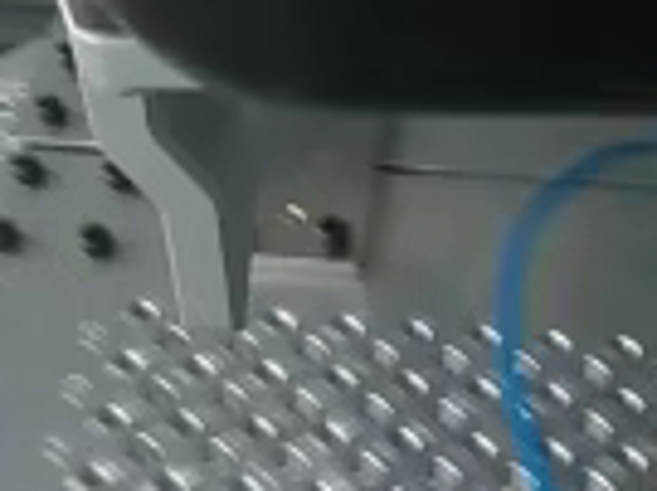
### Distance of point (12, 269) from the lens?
449 mm

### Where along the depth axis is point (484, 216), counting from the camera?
461 mm

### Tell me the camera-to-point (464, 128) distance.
491 mm

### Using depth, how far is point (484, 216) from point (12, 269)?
145 mm

